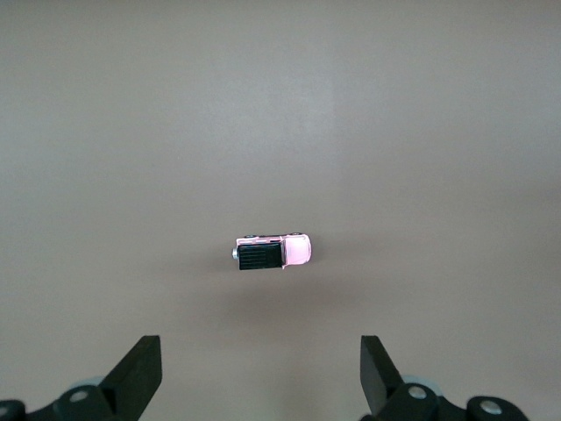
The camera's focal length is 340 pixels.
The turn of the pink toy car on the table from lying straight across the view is 4 deg.
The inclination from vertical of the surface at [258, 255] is 89 deg.
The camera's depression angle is 83 deg.
